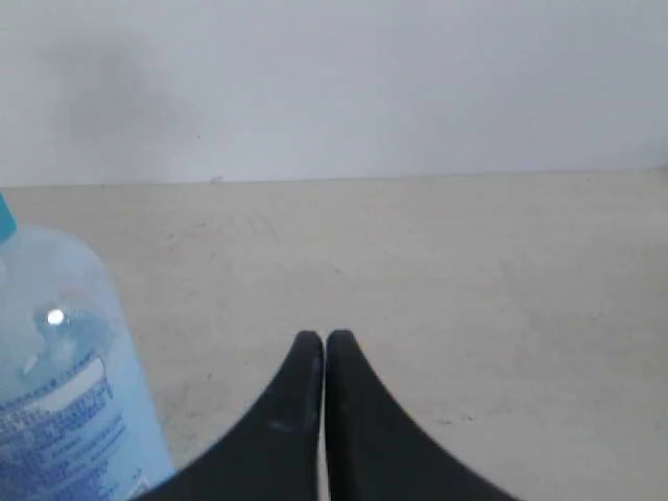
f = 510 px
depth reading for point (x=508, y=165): 0.662 m
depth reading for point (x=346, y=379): 0.094 m
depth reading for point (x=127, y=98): 0.669 m
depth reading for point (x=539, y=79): 0.601 m
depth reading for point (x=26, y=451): 0.191 m
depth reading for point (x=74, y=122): 0.695 m
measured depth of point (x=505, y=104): 0.622 m
